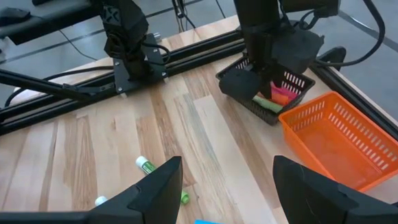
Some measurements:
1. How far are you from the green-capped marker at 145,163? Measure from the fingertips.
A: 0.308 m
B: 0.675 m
A: 0.308 m
